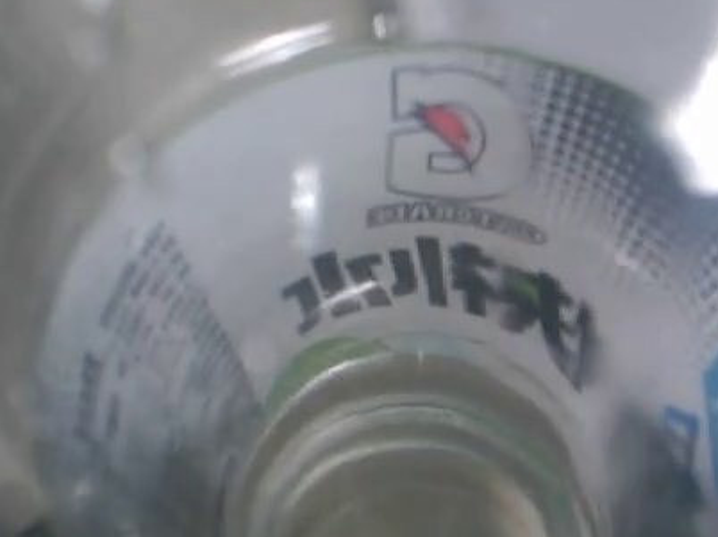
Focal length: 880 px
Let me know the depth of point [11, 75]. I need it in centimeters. 25.1 cm, roughly.
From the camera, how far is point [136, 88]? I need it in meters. I'd estimate 0.253 m.
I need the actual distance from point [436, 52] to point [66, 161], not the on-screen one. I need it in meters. Roughly 0.109 m in a straight line.
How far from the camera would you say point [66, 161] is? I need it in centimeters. About 24.1 cm.
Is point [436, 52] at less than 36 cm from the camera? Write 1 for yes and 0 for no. 1
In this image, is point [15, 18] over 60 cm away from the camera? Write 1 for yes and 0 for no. 0
